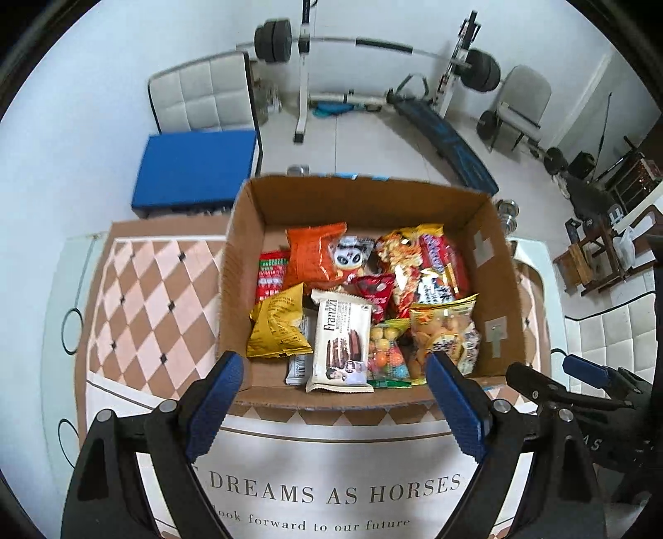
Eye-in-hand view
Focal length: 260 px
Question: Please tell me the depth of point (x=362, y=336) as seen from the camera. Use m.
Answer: 0.287

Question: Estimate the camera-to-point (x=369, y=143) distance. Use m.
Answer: 1.527

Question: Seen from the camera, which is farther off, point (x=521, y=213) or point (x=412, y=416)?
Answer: point (x=521, y=213)

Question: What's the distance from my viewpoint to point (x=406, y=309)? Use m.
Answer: 0.317

